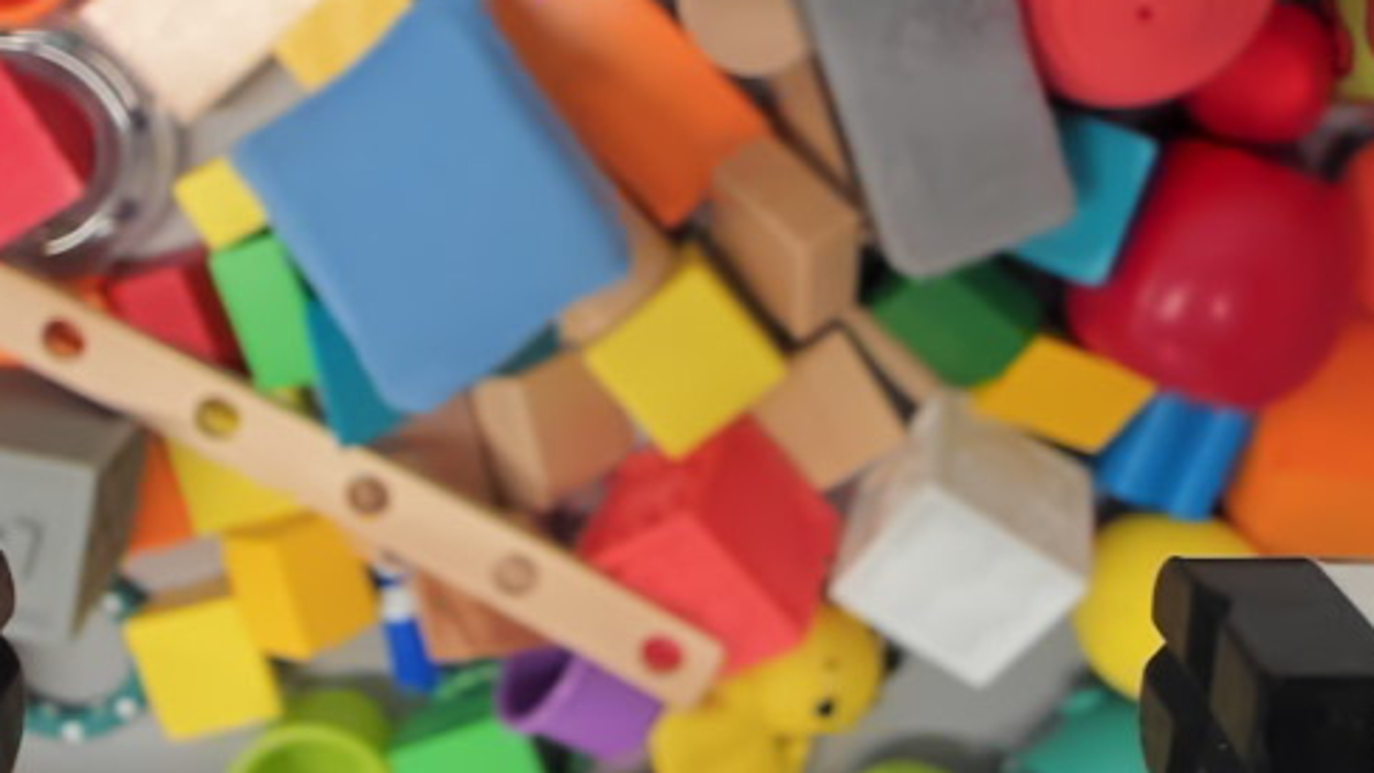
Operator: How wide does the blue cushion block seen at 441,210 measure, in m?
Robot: 0.077 m.
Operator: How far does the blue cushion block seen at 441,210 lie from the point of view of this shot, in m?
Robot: 0.363 m.
